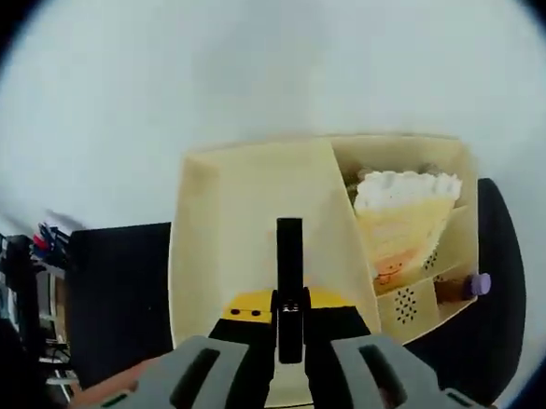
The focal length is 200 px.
Along the camera's viewing axis, the spot at pixel column 237, row 306 is nine centimetres out.
From the viewpoint of this photo, the spot at pixel column 200, row 111 is twenty-three centimetres away.
Straight-line distance, the spot at pixel column 200, row 111 to the spot at pixel column 237, row 306: twenty-four centimetres.
